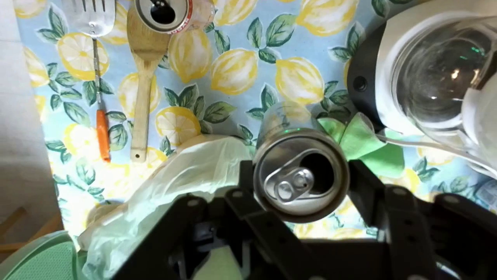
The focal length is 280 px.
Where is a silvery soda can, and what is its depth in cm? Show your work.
Position in the image: (301, 172)
Opposite edges: (254, 160), (347, 164)
Size in pixels = √((347 - 254)² + (164 - 160)²) = 93 px
Physical size ≈ 5.2 cm
Depth = focal length · physical size / size in pixels = 280 · 5.2 / 93 = 15.7 cm
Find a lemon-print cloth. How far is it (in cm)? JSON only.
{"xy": [268, 56], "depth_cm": 44.5}
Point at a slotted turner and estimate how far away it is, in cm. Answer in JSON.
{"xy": [90, 14], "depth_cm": 41.8}
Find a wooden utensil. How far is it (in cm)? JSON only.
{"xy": [149, 42], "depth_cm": 43.5}
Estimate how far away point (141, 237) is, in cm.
33.6
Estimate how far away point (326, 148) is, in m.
0.158
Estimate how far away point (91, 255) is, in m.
0.302
